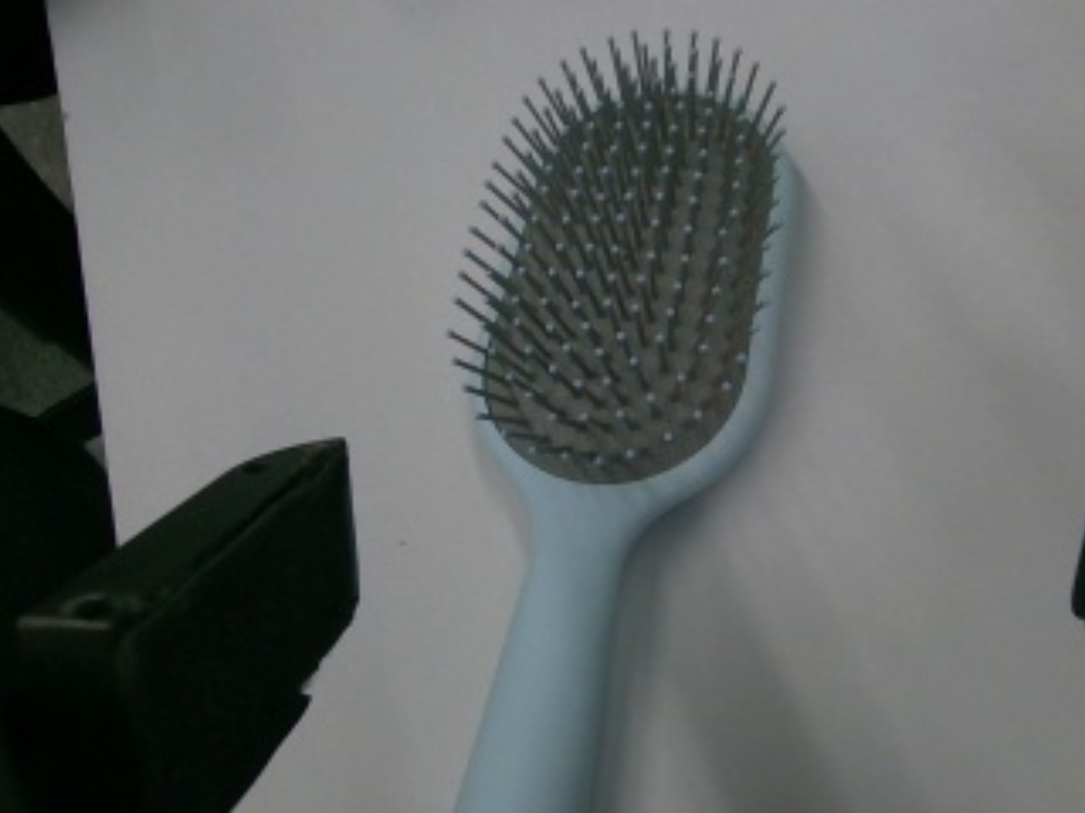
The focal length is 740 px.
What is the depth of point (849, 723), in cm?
15.1
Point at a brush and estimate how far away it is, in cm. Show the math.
Pixel: (622, 259)
Edges: (478, 413), (748, 440)
Size in pixels = sqrt((748 - 478)**2 + (440 - 413)**2) = 271 px
Actual size ~ 6.0 cm
Depth = focal length * actual size / size in pixels = 740 * 6.0 / 271 = 16.4 cm
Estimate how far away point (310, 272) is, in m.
0.215
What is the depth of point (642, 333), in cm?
16.2
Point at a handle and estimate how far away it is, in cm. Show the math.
Pixel: (537, 736)
Edges: (502, 664), (606, 678)
Size in pixels = sqrt((606 - 502)**2 + (678 - 664)**2) = 105 px
Actual size ~ 2.1 cm
Depth = focal length * actual size / size in pixels = 740 * 2.1 / 105 = 14.8 cm
